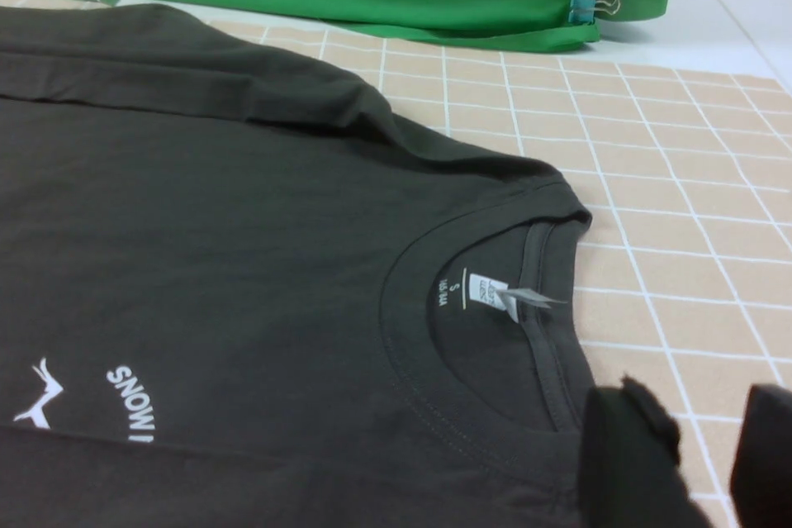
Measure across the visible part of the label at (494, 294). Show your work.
Physical size ≈ 2.6 cm
Opposite edges: (468, 282), (515, 305)
Size in the image = √((515 - 468)² + (305 - 282)²) = 52 px
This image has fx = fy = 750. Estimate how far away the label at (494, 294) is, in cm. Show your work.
Depth = focal length · physical size / size in the image = 750 · 2.6 / 52 = 37.5 cm
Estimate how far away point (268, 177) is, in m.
0.420
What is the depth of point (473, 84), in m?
0.557
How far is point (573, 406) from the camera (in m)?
0.307
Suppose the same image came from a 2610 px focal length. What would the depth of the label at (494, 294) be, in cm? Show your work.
Depth = focal length · physical size / size in the image = 2610 · 2.6 / 52 = 130.5 cm
